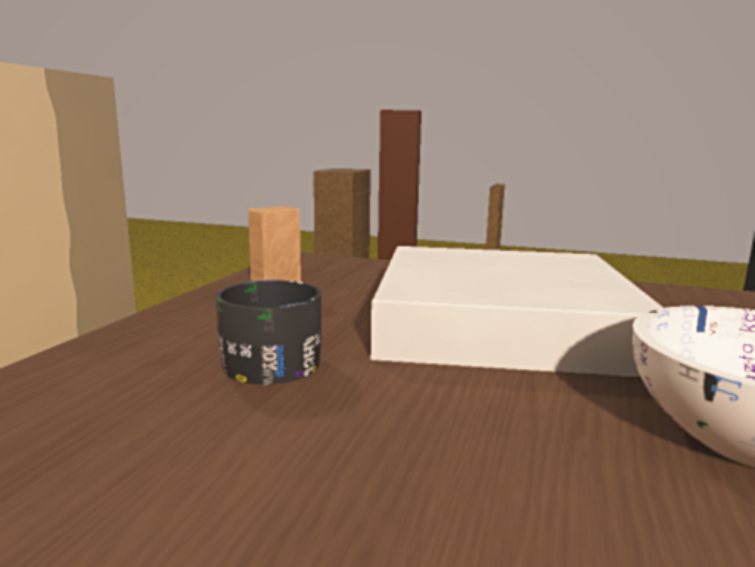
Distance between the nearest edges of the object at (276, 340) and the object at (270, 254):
82 mm
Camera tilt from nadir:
75 degrees
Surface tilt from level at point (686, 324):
82 degrees
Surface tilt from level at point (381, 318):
90 degrees
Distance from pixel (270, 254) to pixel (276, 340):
133 mm
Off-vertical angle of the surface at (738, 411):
14 degrees
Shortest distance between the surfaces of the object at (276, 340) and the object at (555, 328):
24 mm
